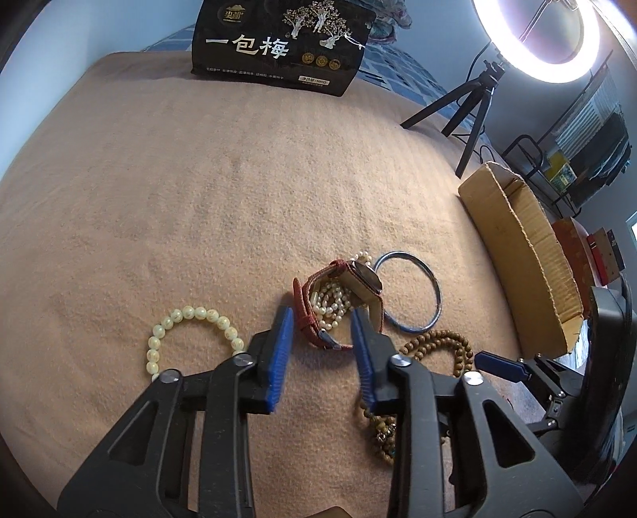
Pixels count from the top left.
Out of pixel (x=497, y=136) and pixel (x=143, y=244), closest to the camera is pixel (x=143, y=244).
The distance between the lens and pixel (x=111, y=271) is 0.118 m.
Of the pair pixel (x=197, y=185) and pixel (x=301, y=340), the one farther out is pixel (x=197, y=185).
From the look of it, pixel (x=262, y=88) is 0.270 m from the camera.
The range from the camera to pixel (x=374, y=281) is 0.157 m.
A straight line from pixel (x=301, y=340) to pixel (x=111, y=271) would be 0.135 m long.
